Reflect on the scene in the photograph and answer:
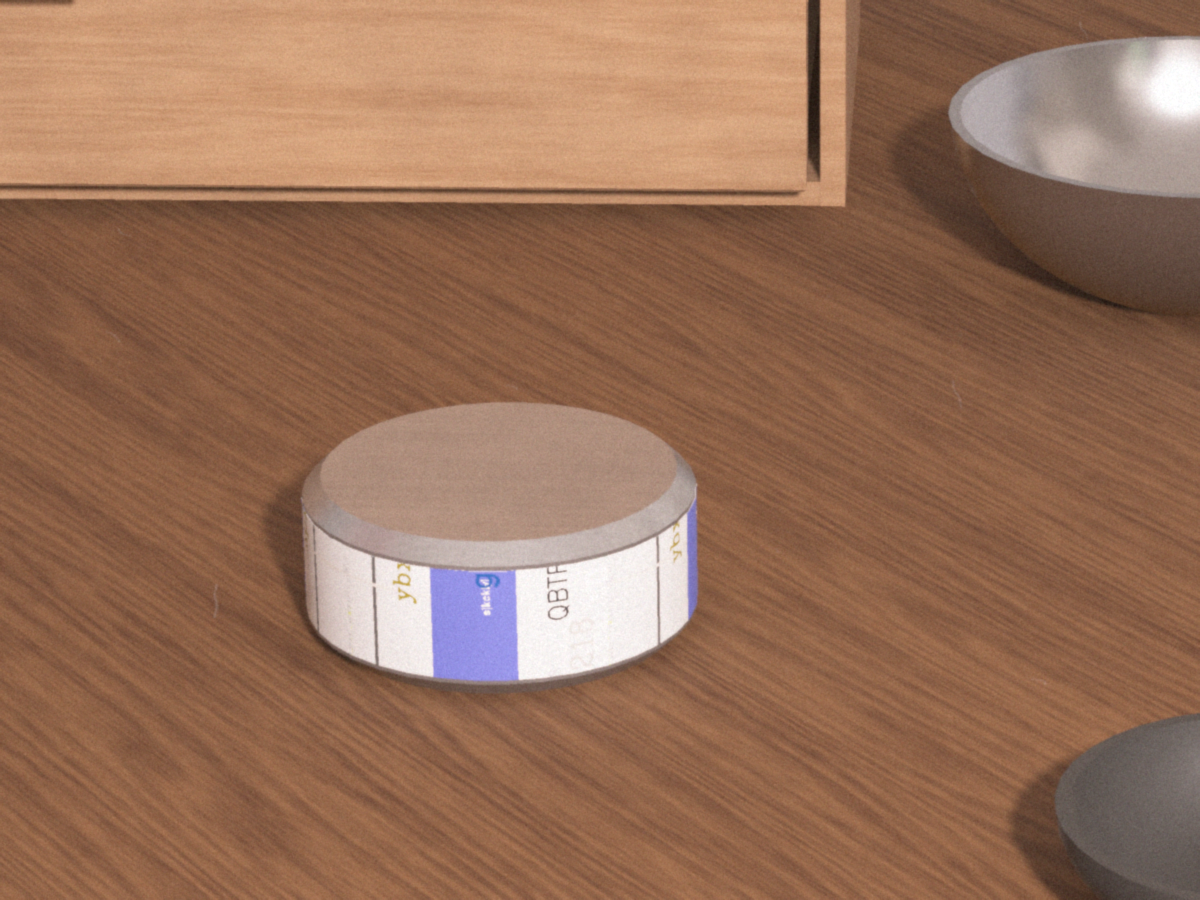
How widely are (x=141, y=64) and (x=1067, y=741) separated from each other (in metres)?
0.396

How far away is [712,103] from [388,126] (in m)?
0.086

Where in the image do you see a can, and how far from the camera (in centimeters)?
(500, 547), 100.4 centimeters

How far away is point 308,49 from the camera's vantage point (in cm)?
127.5

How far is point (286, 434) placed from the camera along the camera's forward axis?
115.2 centimetres

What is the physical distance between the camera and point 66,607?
3.484 feet

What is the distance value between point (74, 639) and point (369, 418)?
13.7cm

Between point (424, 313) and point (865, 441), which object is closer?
point (865, 441)

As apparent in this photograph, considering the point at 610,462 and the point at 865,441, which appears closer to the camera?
the point at 610,462

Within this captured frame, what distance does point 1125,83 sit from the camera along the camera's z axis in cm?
127.8

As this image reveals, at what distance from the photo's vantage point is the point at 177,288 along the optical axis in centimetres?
124.4

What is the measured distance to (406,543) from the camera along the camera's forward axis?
1.008 metres

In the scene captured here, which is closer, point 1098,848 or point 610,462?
point 1098,848

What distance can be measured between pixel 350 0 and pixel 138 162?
0.074 m

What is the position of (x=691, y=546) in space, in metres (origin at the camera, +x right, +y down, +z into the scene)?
(0.020, 0.021, 1.035)

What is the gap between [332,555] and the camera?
102.1cm

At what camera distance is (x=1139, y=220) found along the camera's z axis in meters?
1.171

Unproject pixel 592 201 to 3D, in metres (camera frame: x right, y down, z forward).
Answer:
(-0.002, -0.067, 1.299)
